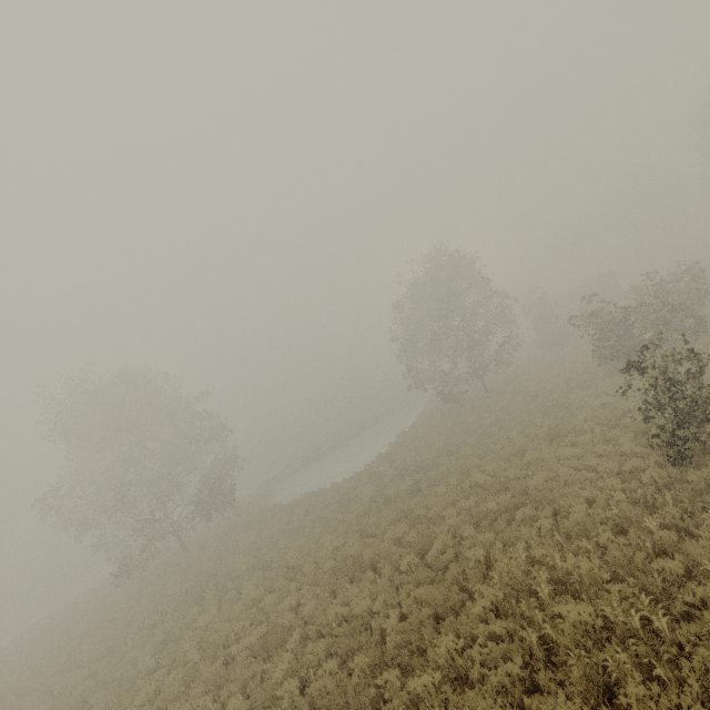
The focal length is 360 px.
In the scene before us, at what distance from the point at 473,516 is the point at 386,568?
3.75 m

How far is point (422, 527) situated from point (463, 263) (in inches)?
920

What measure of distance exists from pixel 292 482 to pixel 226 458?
13878 mm

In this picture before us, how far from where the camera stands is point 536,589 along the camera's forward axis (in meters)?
7.47

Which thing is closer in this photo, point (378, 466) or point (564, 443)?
point (564, 443)

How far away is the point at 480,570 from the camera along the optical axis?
9641 millimetres

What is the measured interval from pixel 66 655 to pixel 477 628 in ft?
86.0

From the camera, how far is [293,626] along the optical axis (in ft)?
36.7

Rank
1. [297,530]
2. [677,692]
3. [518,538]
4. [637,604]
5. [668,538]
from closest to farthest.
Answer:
1. [677,692]
2. [637,604]
3. [668,538]
4. [518,538]
5. [297,530]

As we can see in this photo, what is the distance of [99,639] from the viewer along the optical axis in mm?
20172

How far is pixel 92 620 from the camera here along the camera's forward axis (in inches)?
981

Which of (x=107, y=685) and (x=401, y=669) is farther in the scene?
(x=107, y=685)

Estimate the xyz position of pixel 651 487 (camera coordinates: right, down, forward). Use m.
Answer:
(7.39, 3.30, 8.84)

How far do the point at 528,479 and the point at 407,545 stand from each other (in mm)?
5014

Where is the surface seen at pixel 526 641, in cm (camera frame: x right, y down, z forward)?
(311, 520, 644)

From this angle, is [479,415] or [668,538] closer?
[668,538]

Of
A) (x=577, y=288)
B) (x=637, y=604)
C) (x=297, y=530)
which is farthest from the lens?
(x=577, y=288)

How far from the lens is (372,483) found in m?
22.8

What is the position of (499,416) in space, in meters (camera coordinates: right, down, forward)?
(9.55, 4.06, 23.41)

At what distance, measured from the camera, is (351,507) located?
20.7 m
